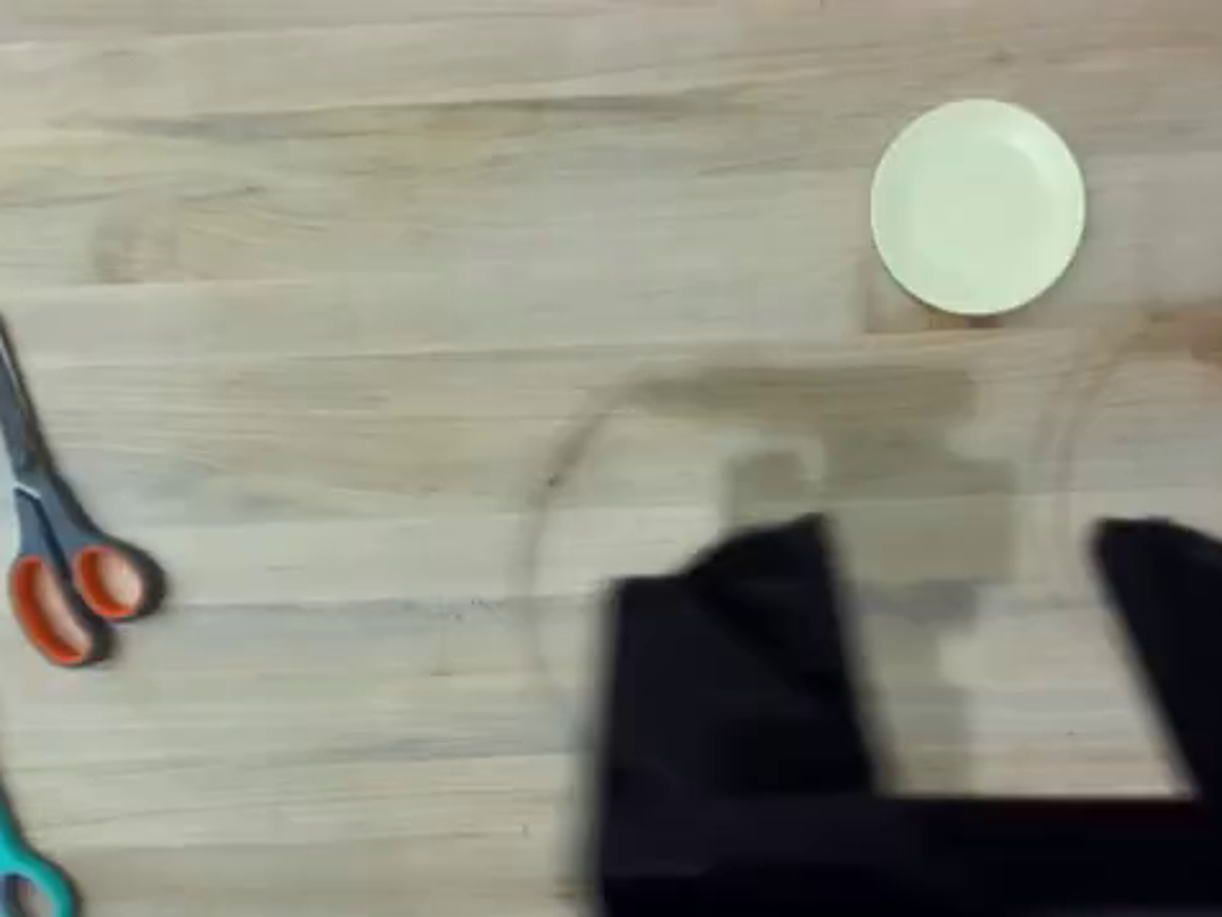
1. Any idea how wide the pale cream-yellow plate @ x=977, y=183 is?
114 millimeters
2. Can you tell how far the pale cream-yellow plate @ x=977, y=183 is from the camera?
506 millimeters
